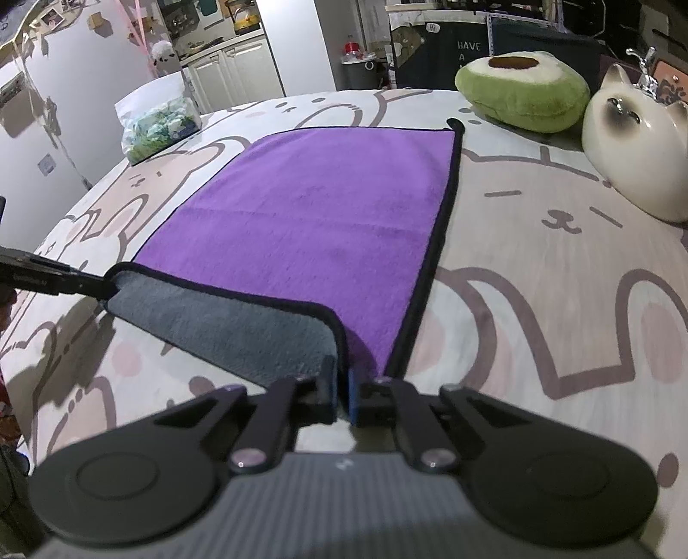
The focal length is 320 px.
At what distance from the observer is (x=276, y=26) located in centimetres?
156.6

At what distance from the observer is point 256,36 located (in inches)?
66.00

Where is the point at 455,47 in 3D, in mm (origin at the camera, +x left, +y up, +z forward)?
(-661, 1444, 1393)

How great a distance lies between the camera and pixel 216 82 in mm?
2114

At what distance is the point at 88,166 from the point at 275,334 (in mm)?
1084

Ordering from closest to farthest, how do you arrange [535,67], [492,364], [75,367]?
[492,364], [75,367], [535,67]

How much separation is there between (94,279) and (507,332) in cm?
34.7

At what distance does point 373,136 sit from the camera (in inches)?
13.44

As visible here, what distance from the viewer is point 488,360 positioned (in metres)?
0.160

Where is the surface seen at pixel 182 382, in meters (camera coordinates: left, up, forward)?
(0.109, -0.061, 0.190)

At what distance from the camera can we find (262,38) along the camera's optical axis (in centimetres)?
168.5

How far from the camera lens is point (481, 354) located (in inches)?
6.44

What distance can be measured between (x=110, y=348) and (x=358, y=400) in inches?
9.78

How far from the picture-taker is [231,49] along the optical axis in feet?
5.924

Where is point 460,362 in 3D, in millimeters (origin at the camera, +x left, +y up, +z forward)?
(-64, -38, 164)

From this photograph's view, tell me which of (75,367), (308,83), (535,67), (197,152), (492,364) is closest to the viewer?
(492,364)

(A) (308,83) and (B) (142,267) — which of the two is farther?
(A) (308,83)

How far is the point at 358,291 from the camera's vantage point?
204mm

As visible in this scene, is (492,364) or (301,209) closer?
(492,364)

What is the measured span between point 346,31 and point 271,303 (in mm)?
2397

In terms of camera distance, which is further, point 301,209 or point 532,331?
point 301,209

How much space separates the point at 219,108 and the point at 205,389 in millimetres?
2939

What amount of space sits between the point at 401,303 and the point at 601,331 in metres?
0.133
